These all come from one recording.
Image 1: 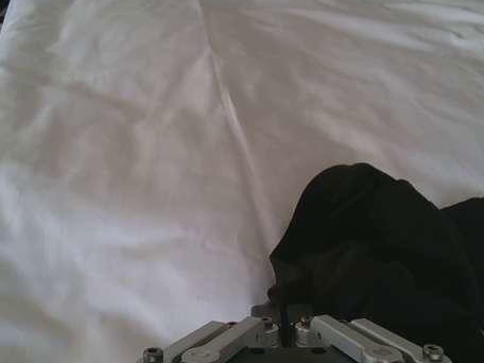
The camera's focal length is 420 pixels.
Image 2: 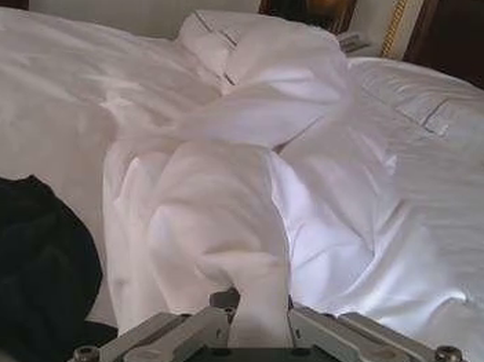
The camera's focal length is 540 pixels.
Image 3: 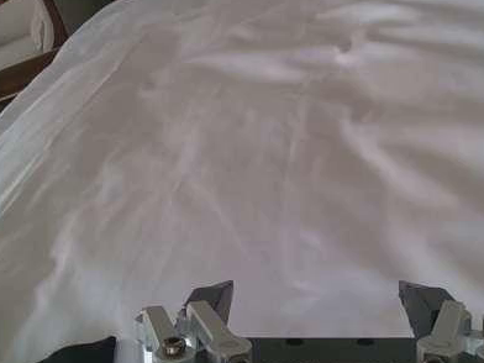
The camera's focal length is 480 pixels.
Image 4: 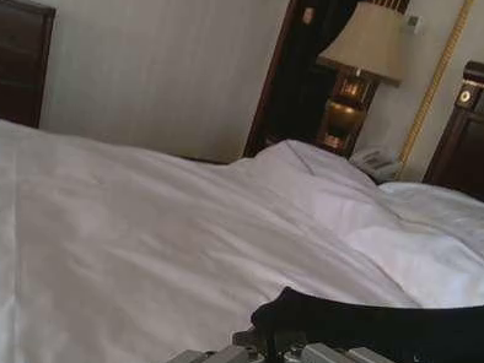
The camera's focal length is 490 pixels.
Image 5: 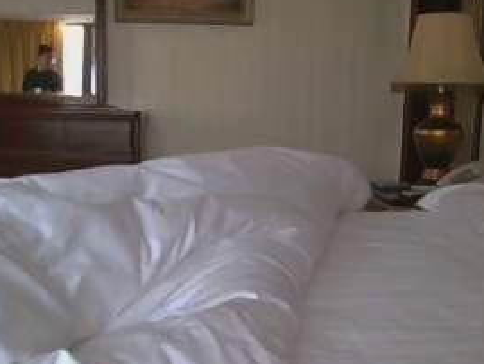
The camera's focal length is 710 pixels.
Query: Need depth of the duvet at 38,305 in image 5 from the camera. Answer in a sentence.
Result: Seen from the camera, the duvet at 38,305 in image 5 lies at a depth of 67.7 cm.
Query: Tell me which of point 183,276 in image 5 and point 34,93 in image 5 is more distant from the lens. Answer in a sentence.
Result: Out of point 183,276 in image 5 and point 34,93 in image 5, the one further from the camera is point 34,93 in image 5.
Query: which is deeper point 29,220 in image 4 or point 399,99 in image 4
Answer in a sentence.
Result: For point 29,220 in image 4 versus point 399,99 in image 4, the deeper object is point 399,99 in image 4.
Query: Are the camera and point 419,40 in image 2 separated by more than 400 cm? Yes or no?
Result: no
